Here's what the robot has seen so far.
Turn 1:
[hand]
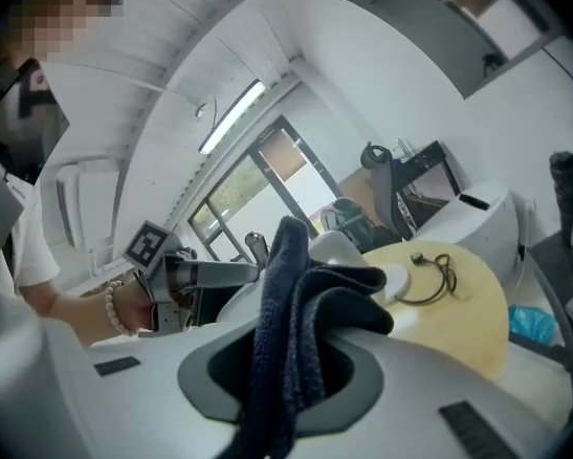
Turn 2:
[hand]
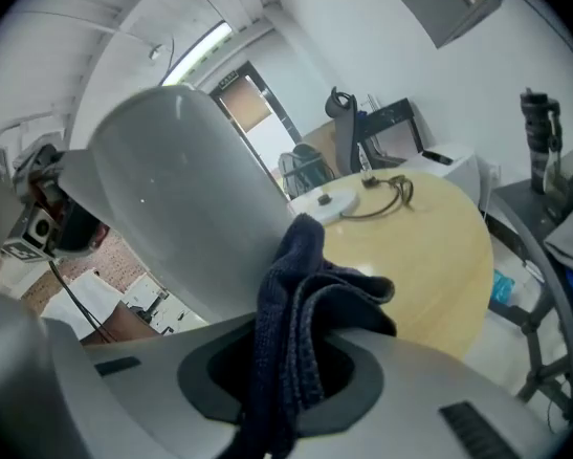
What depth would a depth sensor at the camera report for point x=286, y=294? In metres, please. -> 0.08 m.
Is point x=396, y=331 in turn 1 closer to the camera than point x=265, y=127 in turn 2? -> Yes.
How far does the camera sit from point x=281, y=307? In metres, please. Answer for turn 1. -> 0.07 m.
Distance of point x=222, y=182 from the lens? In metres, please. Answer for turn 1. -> 3.34 m.
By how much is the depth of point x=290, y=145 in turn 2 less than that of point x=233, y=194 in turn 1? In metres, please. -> 0.86 m.
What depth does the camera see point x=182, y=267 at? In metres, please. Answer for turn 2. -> 0.09 m.
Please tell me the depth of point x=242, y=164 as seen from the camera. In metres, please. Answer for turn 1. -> 3.06 m.
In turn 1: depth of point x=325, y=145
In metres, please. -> 2.30 m.
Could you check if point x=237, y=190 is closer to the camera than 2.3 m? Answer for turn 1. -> No.
